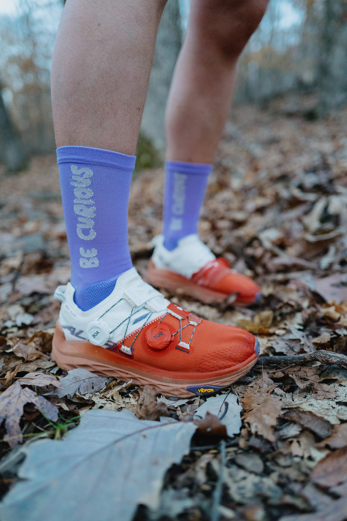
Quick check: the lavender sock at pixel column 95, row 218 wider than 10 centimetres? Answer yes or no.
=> no
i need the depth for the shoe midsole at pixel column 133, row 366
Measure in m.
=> Somewhere near 0.481 metres.
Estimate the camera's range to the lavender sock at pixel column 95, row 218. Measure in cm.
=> The depth is 44.6 centimetres.
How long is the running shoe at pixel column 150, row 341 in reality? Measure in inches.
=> 10.5 inches, roughly.
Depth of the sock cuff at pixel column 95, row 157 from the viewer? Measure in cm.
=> 42.0 centimetres from the camera.
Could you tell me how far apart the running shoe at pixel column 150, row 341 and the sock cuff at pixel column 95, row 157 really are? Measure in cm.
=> My estimate is 23.8 centimetres.
